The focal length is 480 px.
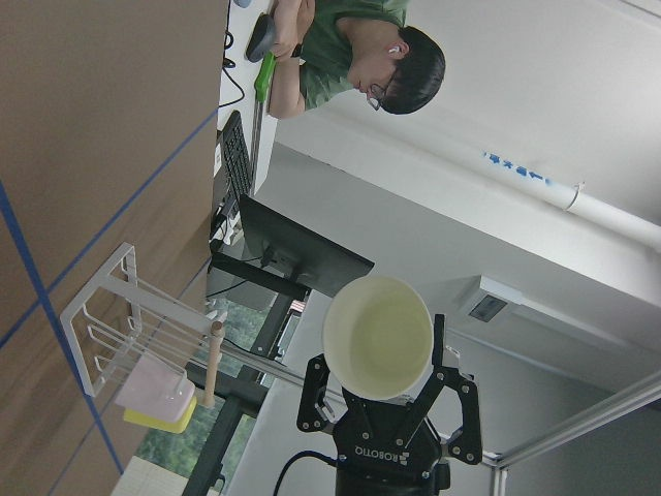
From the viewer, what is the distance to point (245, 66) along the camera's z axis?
1.106 metres

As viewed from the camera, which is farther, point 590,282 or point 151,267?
point 590,282

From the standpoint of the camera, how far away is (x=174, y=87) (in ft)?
1.949

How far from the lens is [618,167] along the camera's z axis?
2636mm

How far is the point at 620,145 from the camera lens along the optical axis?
2.547 meters

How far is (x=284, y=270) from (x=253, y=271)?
0.442 feet

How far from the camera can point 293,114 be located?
144.6 centimetres

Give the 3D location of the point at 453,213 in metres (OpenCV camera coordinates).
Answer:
(0.620, -0.189, 2.424)

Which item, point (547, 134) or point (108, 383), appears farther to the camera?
point (547, 134)

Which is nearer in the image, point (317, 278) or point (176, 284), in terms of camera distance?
point (176, 284)

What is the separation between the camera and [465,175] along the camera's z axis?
258.2 centimetres

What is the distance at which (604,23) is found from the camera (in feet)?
7.135

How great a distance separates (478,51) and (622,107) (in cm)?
77.5

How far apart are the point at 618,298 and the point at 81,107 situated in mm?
2659

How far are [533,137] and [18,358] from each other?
2717mm

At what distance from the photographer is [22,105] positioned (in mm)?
371

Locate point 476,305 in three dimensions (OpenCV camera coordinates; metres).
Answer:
(0.840, 0.315, 2.770)

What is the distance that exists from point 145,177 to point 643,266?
2688 mm

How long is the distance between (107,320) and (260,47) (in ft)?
2.268

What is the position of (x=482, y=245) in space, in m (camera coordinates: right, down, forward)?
(0.781, -0.028, 2.472)

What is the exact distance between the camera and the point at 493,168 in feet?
8.219

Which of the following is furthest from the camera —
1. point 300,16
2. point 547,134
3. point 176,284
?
point 547,134

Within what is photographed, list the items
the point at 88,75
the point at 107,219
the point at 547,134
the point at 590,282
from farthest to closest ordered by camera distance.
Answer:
1. the point at 547,134
2. the point at 590,282
3. the point at 107,219
4. the point at 88,75
